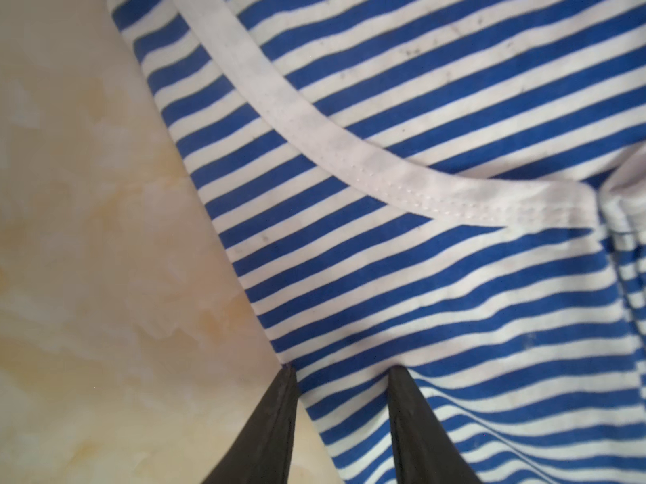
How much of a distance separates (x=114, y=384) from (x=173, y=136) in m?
0.094

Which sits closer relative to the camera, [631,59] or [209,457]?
[631,59]

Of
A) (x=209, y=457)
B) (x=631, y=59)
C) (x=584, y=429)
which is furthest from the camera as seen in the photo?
(x=209, y=457)

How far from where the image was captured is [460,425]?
3.72 inches

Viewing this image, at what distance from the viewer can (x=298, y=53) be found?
74 mm

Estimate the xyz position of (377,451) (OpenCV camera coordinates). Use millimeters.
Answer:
(20, 71, 100)

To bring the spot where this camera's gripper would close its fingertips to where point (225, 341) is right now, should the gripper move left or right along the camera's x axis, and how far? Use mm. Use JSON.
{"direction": "left", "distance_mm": 40}

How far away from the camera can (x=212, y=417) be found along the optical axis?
4.36 inches

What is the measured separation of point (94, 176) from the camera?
0.312 feet

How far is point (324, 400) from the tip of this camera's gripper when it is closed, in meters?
0.006

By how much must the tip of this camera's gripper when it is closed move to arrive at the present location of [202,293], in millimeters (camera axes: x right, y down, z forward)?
(-47, -31, 5)

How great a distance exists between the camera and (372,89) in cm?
7.3

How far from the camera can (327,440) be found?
100mm

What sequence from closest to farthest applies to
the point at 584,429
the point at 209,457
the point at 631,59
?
1. the point at 631,59
2. the point at 584,429
3. the point at 209,457

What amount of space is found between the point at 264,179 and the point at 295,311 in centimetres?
4.2

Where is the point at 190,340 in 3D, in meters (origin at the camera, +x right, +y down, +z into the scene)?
(-0.049, 0.034, 0.105)

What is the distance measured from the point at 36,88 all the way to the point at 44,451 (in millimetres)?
135

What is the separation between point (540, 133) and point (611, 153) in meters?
0.020

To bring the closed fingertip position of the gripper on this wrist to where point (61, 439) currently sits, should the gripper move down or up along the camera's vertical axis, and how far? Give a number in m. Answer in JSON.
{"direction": "down", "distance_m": 0.028}

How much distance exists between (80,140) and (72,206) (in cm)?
2.2

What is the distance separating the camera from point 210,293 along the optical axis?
0.327 feet

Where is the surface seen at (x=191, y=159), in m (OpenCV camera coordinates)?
(-0.041, -0.024, 0.086)

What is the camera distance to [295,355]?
9.6 centimetres

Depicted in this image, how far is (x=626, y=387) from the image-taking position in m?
0.082

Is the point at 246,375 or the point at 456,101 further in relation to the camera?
the point at 246,375

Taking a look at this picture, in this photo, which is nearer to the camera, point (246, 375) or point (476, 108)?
point (476, 108)
